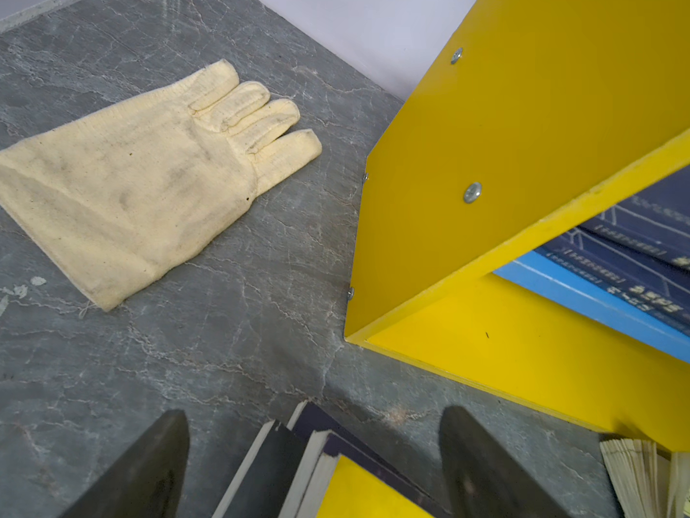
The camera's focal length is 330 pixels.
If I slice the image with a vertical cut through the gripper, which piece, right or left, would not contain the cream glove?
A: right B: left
A
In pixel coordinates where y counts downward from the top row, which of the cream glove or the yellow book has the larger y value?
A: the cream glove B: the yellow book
B
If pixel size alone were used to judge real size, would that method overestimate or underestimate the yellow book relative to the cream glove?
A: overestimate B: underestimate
A
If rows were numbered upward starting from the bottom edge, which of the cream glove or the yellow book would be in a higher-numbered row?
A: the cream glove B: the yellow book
A
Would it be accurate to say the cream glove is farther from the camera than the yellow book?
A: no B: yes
B
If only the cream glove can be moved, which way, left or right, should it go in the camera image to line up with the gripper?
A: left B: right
B
